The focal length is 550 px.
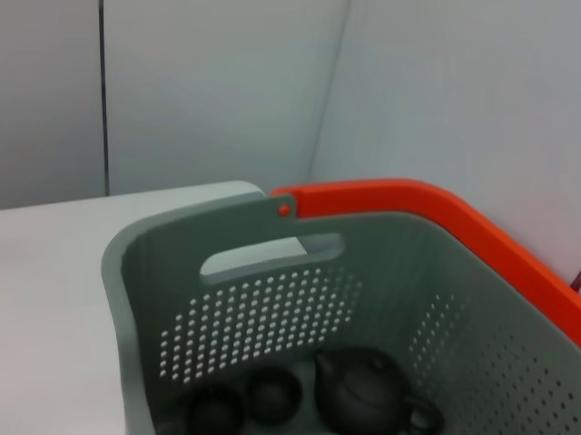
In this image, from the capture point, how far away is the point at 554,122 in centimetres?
44.6

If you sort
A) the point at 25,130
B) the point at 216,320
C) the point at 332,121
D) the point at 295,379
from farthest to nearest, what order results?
the point at 332,121, the point at 25,130, the point at 295,379, the point at 216,320

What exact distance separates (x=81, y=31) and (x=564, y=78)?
0.49m

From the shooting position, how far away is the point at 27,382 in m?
0.44

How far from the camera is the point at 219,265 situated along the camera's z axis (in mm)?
591

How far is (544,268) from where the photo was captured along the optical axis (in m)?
0.36

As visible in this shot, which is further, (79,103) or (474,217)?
(79,103)

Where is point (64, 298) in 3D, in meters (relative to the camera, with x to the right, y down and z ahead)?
(-0.213, 0.072, 0.512)

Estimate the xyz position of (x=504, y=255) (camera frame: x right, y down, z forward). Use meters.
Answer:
(0.145, 0.024, 0.385)

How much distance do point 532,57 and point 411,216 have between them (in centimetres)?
18.5

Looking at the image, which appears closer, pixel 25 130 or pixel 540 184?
pixel 540 184

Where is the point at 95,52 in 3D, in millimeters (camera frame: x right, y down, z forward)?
(-226, -191, 626)

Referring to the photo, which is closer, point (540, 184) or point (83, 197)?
point (540, 184)

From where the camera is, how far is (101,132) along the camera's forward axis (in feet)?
2.26

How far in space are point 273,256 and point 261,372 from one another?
18.5 centimetres

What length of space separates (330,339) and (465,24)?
0.34m

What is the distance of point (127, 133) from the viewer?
27.74 inches

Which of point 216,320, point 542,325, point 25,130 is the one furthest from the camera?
point 25,130

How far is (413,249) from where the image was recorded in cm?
43.9

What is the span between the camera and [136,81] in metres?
0.67

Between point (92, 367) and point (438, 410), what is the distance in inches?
11.37

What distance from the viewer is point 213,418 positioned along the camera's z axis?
0.43 metres

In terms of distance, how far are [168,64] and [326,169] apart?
28.0 centimetres
